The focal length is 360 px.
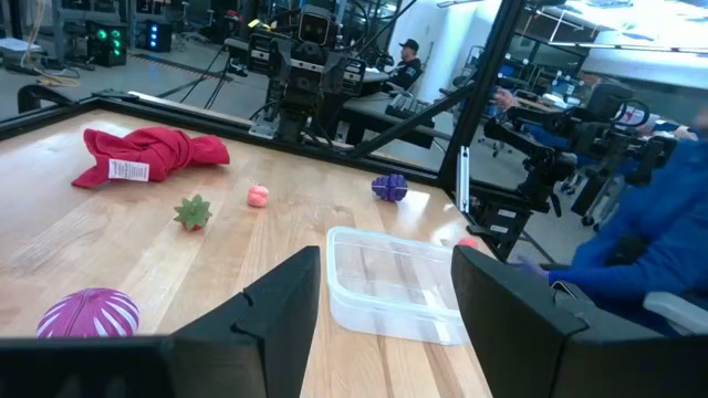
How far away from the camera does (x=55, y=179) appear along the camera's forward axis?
0.428 metres

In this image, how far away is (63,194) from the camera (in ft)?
1.332

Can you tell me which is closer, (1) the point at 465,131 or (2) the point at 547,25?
(1) the point at 465,131

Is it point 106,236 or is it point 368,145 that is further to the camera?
point 368,145

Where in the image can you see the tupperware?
(394, 281)

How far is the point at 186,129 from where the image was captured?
711 mm

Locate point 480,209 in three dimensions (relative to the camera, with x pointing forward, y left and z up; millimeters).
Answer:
(835, -288, -16)

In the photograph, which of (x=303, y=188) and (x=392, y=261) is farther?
(x=303, y=188)

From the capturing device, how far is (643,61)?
11.035 feet

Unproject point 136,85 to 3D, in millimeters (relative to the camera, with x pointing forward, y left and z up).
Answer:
(3371, 2094, 1111)

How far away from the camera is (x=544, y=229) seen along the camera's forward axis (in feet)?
9.738

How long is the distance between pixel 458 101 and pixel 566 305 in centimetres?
75.8

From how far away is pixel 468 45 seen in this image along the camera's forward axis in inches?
115.81

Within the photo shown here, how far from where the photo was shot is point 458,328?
34.0 centimetres

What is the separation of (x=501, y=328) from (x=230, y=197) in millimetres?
483

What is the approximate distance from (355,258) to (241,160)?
334 millimetres

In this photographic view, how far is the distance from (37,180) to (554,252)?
2.857m

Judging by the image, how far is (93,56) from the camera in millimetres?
3651
